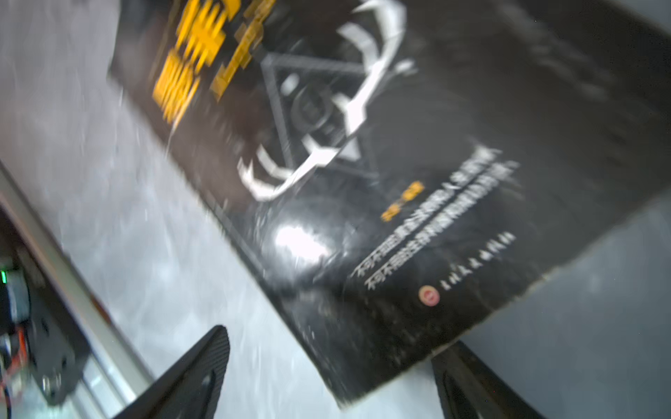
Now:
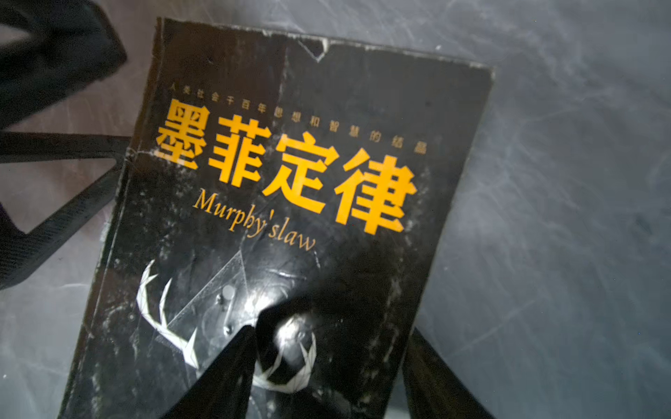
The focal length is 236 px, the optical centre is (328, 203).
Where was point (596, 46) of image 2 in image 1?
out of view
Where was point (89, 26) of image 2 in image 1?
moved
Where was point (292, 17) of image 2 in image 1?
out of view
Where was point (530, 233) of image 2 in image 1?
out of view
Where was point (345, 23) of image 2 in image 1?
out of view
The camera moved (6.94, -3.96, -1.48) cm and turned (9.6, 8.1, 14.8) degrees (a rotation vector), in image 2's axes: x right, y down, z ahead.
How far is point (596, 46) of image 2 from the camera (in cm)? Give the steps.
Match in image 1: out of view, so can't triangulate
Depth by eye ≈ 8.9 cm
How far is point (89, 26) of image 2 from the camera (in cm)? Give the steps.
Match in image 1: it moved, so can't triangulate
Depth by eye ≈ 5.6 cm
